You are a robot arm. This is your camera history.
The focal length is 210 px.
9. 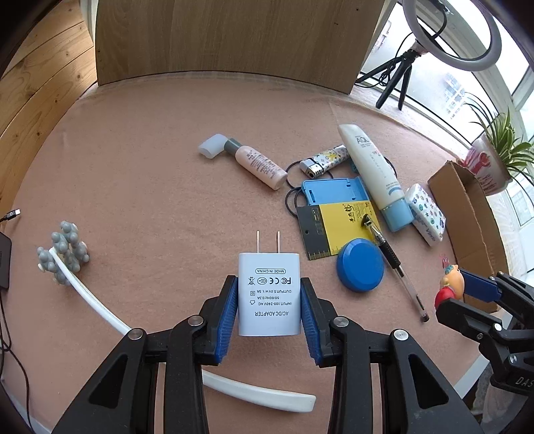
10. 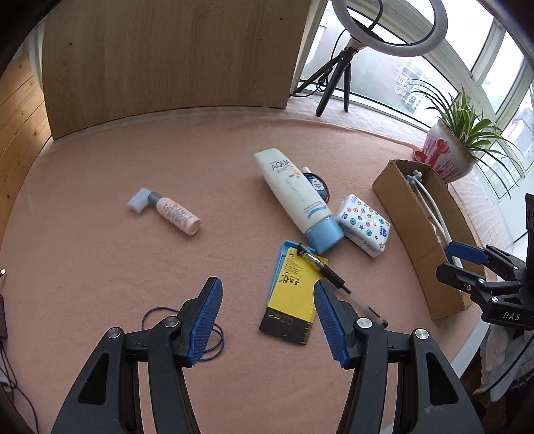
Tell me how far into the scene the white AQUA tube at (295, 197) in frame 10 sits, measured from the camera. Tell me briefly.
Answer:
Close to 221 millimeters.
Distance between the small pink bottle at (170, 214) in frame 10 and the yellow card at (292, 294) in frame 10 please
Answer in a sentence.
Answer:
That's roughly 147 millimeters.
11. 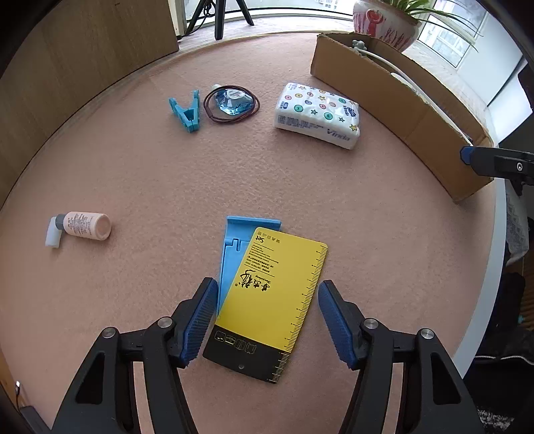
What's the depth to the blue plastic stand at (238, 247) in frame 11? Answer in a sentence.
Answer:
The depth is 129 millimeters.
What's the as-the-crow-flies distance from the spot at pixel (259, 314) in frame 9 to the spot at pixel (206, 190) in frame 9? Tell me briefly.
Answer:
Somewhere around 125 millimeters.
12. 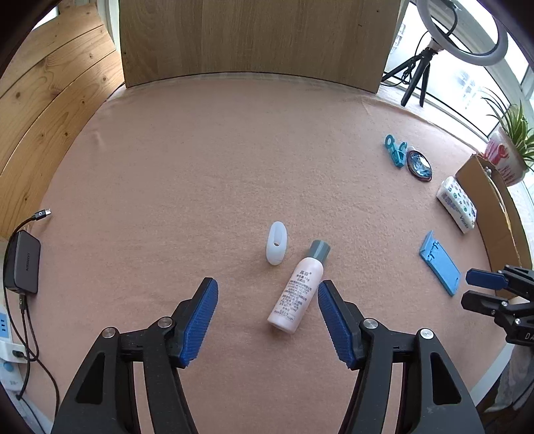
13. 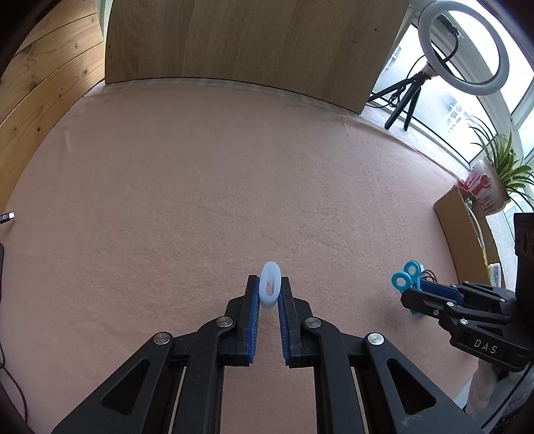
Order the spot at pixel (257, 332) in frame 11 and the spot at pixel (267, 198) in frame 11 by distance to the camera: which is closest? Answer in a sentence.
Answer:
The nearer one is the spot at pixel (257, 332) in frame 11.
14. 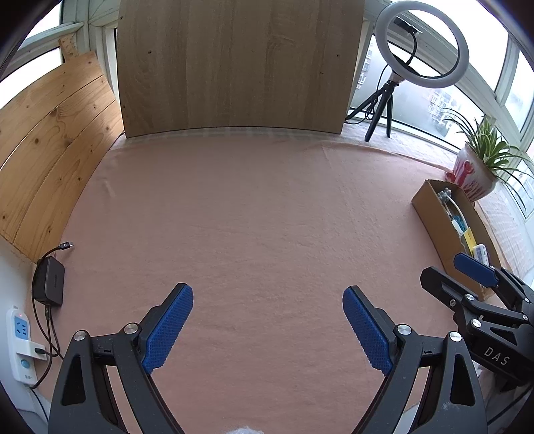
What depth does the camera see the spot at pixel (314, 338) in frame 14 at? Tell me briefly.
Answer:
About 201 millimeters from the camera.
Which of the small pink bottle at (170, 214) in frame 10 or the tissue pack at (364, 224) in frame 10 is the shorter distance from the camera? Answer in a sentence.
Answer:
The small pink bottle is nearer the lens.
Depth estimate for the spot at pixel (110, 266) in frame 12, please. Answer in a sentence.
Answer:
It's about 139 millimeters away.
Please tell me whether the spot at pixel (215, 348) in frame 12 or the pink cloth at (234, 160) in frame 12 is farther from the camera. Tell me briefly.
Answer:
The pink cloth at (234, 160) in frame 12.
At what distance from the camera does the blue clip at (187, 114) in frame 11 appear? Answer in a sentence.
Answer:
It's 159 millimeters away.
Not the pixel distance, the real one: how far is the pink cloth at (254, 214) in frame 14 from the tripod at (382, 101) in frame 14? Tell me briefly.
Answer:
Estimated: 470 millimeters.
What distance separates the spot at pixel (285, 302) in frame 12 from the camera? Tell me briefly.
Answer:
Roughly 126 millimeters from the viewpoint.
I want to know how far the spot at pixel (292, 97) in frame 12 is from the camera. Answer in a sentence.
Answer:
The camera is 273 millimeters from the spot at pixel (292, 97) in frame 12.
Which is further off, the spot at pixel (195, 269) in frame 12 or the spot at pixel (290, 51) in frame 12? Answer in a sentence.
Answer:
I'd go with the spot at pixel (290, 51) in frame 12.
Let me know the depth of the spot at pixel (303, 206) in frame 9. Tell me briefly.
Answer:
About 188 millimeters.
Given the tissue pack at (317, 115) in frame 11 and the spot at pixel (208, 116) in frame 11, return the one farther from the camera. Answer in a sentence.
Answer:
The spot at pixel (208, 116) in frame 11 is more distant.
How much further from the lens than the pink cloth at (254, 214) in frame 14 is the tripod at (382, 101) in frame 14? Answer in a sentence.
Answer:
The tripod at (382, 101) in frame 14 is 118 millimeters farther back.
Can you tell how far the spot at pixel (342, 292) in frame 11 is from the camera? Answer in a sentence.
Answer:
I'd say 128 millimeters.
